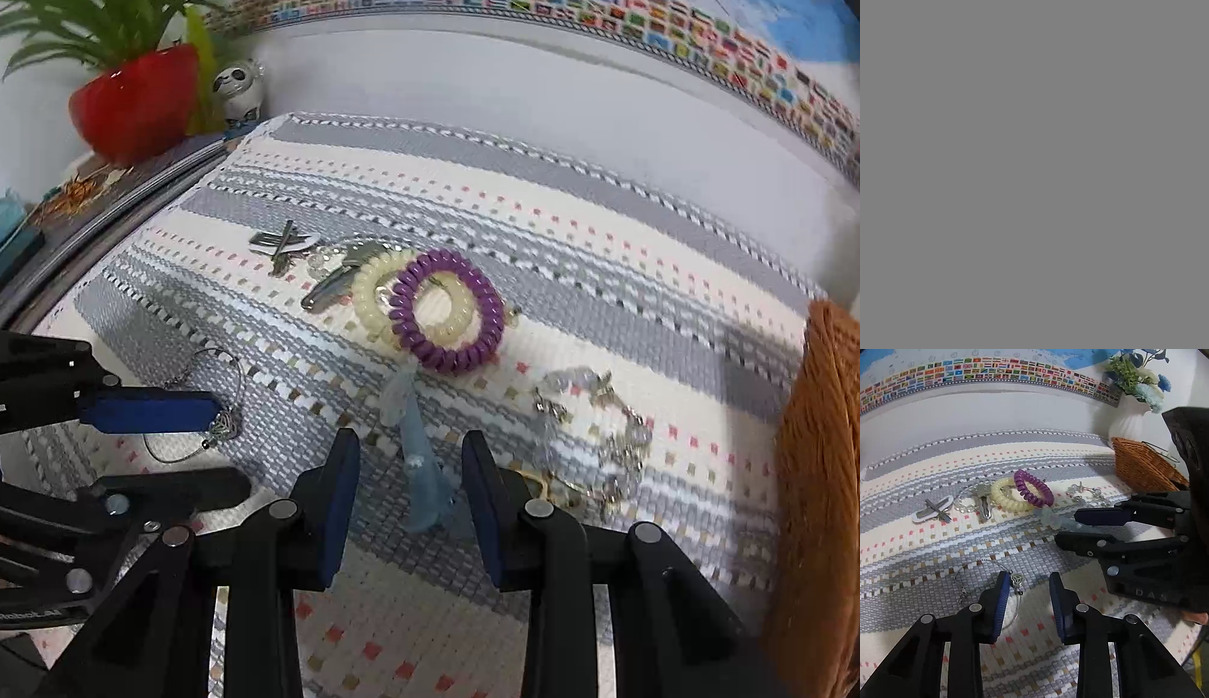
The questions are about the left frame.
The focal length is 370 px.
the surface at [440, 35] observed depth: 24 cm
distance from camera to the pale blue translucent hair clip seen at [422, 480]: 12 cm
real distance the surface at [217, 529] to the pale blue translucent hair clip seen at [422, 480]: 8 cm
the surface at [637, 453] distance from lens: 13 cm
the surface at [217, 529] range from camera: 11 cm
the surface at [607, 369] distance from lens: 16 cm
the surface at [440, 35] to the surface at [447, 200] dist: 18 cm
